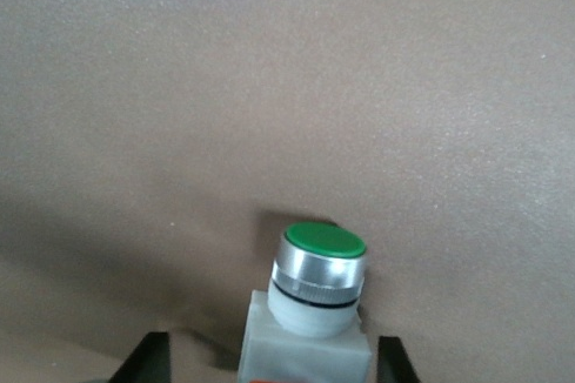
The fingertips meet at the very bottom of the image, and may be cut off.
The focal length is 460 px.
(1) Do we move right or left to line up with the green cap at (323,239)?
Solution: Right
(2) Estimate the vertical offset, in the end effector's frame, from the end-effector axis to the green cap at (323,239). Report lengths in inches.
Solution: Up 2 inches
